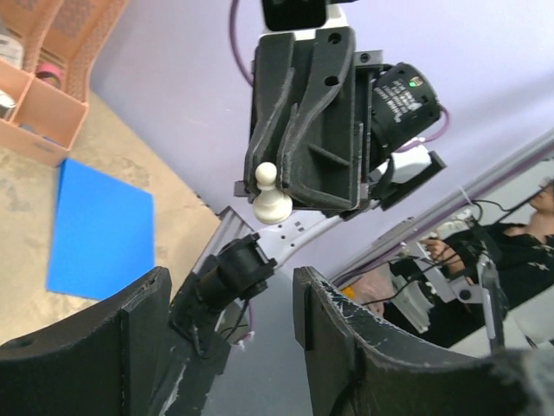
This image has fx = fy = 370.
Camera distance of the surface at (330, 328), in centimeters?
about 8.8 cm
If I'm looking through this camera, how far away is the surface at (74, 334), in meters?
about 0.075 m
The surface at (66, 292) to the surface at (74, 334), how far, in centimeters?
about 43.9 cm
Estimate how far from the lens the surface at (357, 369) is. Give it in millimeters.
about 66 mm
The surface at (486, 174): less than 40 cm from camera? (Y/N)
N
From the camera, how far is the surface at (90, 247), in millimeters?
about 511 mm
